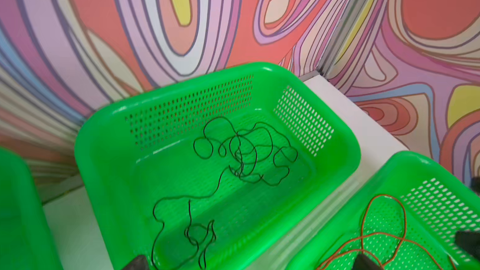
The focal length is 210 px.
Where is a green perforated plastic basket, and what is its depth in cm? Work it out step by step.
Position in the image: (140, 163)
Edges: (106, 245), (299, 80)
Span in pixels = sqrt((299 - 106)^2 + (245 - 80)^2) = 254 px
Actual span: about 38.4 cm
Distance from the camera = focal length * actual span / span in pixels = 210 * 38.4 / 254 = 31.7 cm
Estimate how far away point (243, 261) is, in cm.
21.9
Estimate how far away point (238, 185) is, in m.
0.368
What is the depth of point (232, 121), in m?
0.439
